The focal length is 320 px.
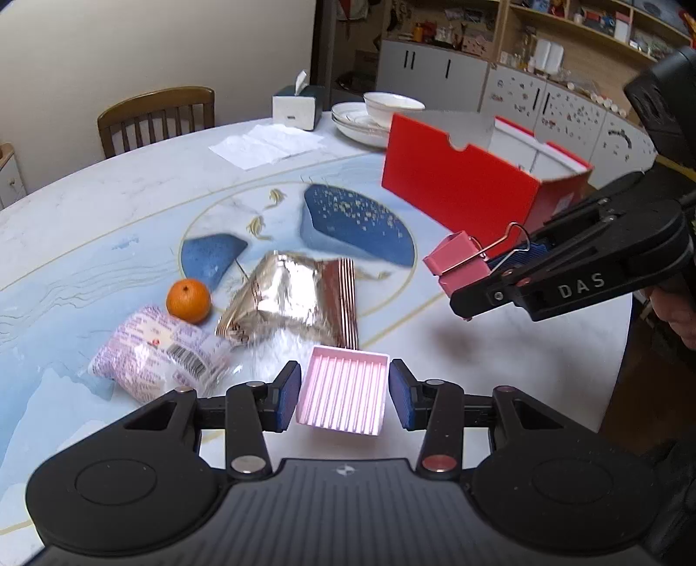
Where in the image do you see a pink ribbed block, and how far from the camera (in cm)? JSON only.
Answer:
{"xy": [344, 396], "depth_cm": 15.4}

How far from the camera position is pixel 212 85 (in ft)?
3.396

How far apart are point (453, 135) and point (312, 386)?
0.474 m

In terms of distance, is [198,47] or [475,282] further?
[198,47]

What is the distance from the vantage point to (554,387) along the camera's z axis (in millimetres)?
228

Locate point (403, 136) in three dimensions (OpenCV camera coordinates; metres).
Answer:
(0.074, -0.192, 0.372)

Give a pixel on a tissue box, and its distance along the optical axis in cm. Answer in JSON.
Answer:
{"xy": [296, 107], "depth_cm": 56.5}

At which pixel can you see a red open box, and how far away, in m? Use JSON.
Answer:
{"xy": [470, 183], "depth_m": 0.326}

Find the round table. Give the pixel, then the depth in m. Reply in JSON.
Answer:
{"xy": [131, 196], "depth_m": 0.381}

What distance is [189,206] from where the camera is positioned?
368 mm

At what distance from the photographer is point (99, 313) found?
0.235 meters

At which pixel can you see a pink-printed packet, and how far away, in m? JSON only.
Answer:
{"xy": [157, 353], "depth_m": 0.173}

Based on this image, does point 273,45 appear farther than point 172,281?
Yes

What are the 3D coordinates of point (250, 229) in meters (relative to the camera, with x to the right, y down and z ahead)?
(-0.102, -0.066, 0.341)

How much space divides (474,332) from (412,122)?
0.839 feet

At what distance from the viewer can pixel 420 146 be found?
0.359 metres

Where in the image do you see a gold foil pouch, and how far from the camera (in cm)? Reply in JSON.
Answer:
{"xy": [292, 301], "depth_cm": 23.3}

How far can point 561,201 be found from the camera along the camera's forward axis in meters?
0.337

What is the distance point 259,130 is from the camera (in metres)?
0.567

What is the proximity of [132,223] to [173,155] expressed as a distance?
22.1 cm

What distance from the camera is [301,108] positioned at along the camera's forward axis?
567 mm

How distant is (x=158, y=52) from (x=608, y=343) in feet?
4.708

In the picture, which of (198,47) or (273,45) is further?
(273,45)
